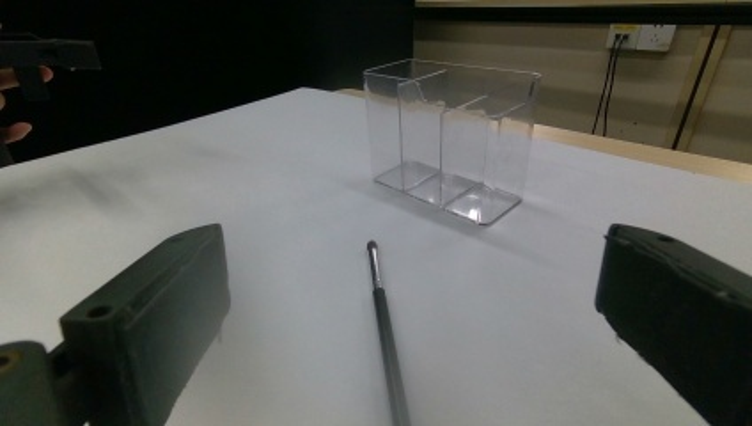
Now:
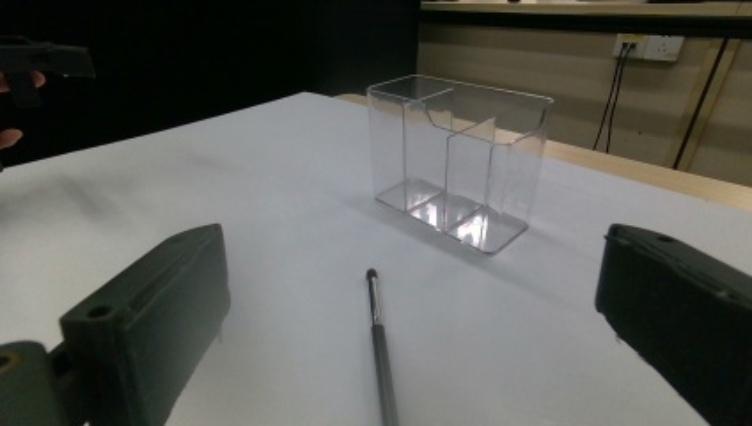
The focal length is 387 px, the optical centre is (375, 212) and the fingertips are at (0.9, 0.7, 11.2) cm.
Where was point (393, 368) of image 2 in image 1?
[395, 329]
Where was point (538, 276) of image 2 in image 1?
[532, 244]
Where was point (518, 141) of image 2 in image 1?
[508, 114]
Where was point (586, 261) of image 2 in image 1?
[580, 231]
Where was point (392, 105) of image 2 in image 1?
[388, 87]
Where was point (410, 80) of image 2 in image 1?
[405, 64]
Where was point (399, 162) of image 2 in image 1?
[397, 145]
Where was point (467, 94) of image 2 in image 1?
[460, 77]
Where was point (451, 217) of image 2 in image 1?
[447, 194]
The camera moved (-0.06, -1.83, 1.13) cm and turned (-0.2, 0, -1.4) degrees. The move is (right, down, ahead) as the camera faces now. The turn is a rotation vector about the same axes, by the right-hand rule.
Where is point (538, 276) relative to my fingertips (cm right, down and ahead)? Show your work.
Same point in image 1: (532, 244)
Lens distortion: small
Without the rotation = (532, 244) rotated by (0.2, 0, 1.4) degrees = (531, 246)
Shift in y = 246 - 276 = -30 px
Pixels from centre = 246 - 212 = 34 px
Depth = (focal length * move down - pixels from centre * move ahead) / shift = (387 * (-1.83) - 34 * 1.13) / (-30) = (-708.21 - 38.42) / (-30) = -746.63 / (-30) = 24.9 cm
Right of the camera = (x - centre x) * depth / focal length = (538 - 375) * 24.9 / 387 = 10.5 cm
Down from the camera = (y - centre y) * depth / focal length = (276 - 212) * 24.9 / 387 = 4.1 cm
Offset = (right, down, depth) - fingertips = (10.5, 4.1, 24.9) - (0.9, 0.7, 11.2) = (9.6, 3.4, 13.7) cm
Between the fingers? no
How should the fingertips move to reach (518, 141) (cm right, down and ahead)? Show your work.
Same point in image 1: (508, 114)
Lens distortion: small
Without the rotation = (508, 114) rotated by (0.2, 0, 1.4) degrees = (510, 116)
Shift in y = 116 - 141 = -25 px
Pixels from centre = 116 - 212 = -96 px
Depth = (focal length * move down - pixels from centre * move ahead) / shift = (387 * (-1.83) - (-96) * 1.13) / (-25) = (-708.21 - (-108.48)) / (-25) = -599.73 / (-25) = 24.0 cm
Right of the camera = (x - centre x) * depth / focal length = (518 - 375) * 24.0 / 387 = 8.9 cm
Down from the camera = (y - centre y) * depth / focal length = (141 - 212) * 24.0 / 387 = -4.4 cm
Offset = (right, down, depth) - fingertips = (8.9, -4.4, 24.0) - (0.9, 0.7, 11.2) = (8.0, -5.1, 12.8) cm
Between the fingers? no
